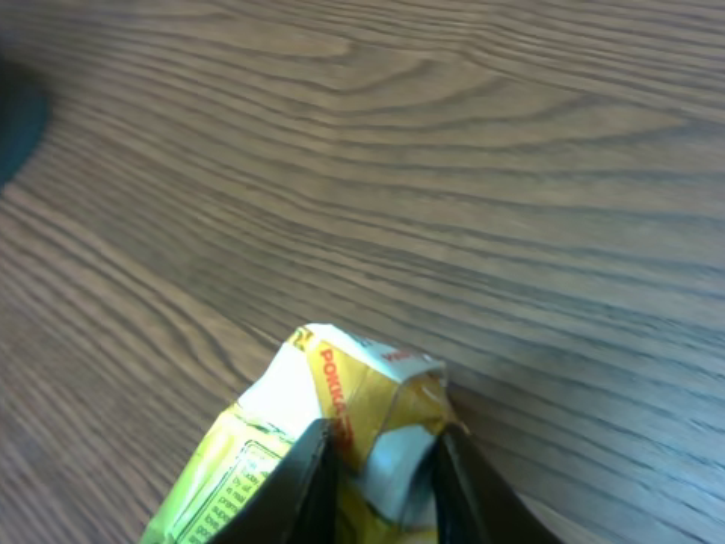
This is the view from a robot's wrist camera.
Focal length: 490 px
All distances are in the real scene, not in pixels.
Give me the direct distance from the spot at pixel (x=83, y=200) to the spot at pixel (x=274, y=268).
10.8 cm
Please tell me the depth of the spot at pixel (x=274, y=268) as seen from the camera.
17.2 cm
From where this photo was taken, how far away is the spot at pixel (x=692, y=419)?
11.3 cm
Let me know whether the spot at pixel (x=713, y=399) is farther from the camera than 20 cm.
No
